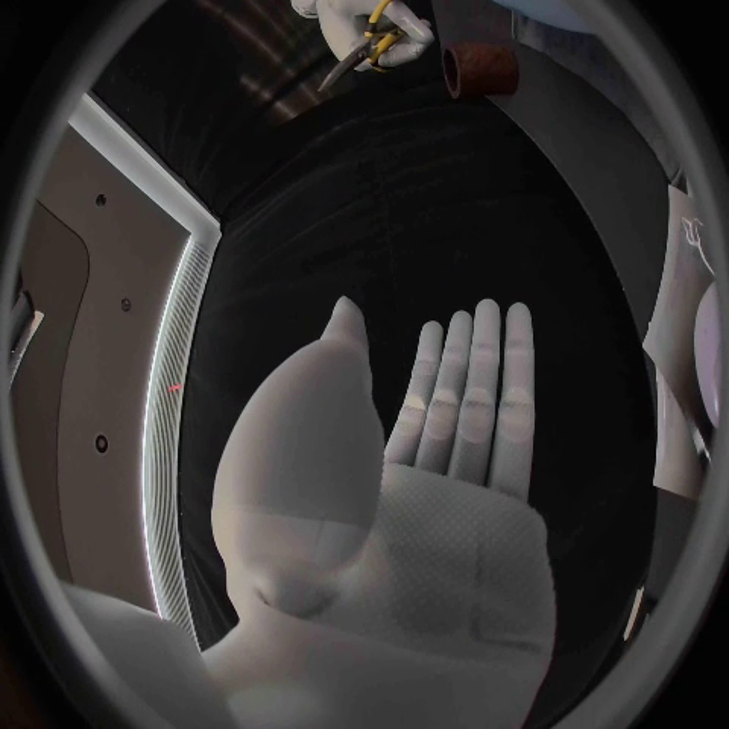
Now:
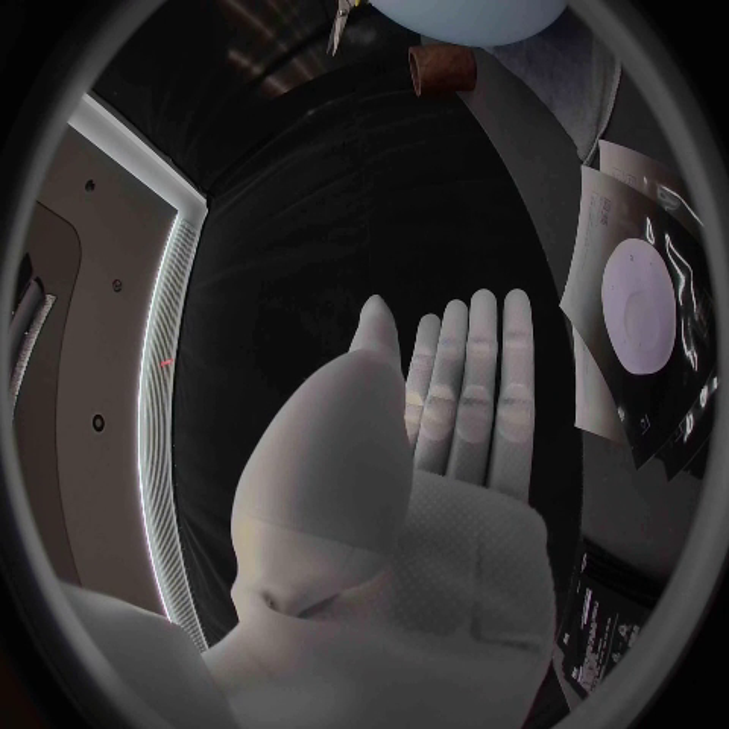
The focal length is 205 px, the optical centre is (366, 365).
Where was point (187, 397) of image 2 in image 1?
[195, 425]
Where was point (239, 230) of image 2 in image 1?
[252, 253]
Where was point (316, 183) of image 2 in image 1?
[333, 204]
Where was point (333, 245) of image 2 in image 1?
[353, 269]
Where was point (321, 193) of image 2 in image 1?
[338, 215]
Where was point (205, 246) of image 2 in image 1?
[218, 270]
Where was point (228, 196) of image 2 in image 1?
[242, 220]
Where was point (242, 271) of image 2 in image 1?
[254, 296]
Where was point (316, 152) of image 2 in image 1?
[332, 173]
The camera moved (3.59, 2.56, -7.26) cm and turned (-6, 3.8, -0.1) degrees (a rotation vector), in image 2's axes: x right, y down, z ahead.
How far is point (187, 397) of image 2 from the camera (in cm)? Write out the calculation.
In image 1: (195, 425)
Lens distortion: too large to triangulate
Depth ≈ 88.9 cm
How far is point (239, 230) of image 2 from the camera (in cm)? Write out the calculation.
In image 1: (252, 253)
Lens distortion: too large to triangulate
Depth ≈ 93.5 cm
